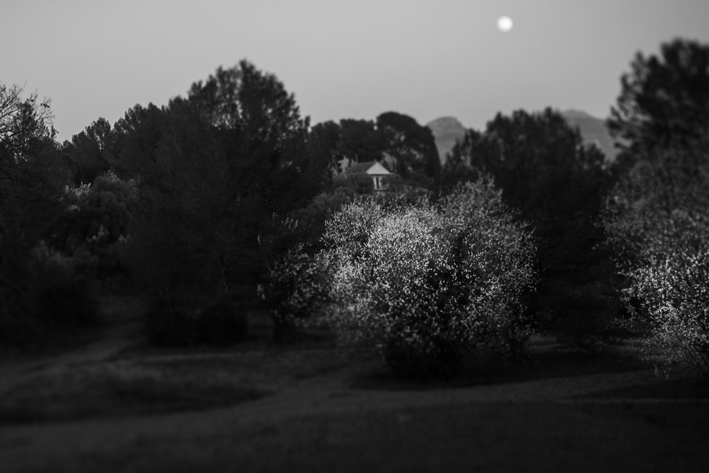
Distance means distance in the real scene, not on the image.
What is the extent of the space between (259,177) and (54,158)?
642 cm

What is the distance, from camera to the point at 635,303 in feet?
110

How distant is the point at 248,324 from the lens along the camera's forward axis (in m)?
12.4

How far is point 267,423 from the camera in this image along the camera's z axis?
9936 millimetres

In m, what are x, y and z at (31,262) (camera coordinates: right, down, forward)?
(-4.39, 0.35, 10.60)

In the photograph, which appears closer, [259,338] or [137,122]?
[259,338]

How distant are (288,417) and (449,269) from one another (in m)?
12.8

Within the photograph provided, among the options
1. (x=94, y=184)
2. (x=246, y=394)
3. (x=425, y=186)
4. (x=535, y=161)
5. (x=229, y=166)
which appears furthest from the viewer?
(x=425, y=186)

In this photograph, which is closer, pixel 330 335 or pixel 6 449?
pixel 6 449

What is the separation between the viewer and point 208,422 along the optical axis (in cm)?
946

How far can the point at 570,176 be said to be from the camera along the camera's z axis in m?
34.8

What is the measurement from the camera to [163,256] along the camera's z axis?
12379 millimetres

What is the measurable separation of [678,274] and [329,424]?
1242cm

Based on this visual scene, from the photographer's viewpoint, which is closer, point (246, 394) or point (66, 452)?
point (66, 452)

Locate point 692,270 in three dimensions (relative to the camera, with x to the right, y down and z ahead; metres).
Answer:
(7.62, 0.79, 18.68)

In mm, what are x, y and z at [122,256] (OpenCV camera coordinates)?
(-3501, 305, 11842)

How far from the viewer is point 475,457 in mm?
13028

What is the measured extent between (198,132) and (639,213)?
13.7 metres

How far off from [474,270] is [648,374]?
8.76 metres

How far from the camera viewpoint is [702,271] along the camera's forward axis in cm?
1877

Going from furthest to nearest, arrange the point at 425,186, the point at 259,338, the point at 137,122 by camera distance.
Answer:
the point at 425,186
the point at 137,122
the point at 259,338

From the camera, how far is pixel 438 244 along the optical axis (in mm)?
23040

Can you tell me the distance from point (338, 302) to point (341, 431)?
10.2m
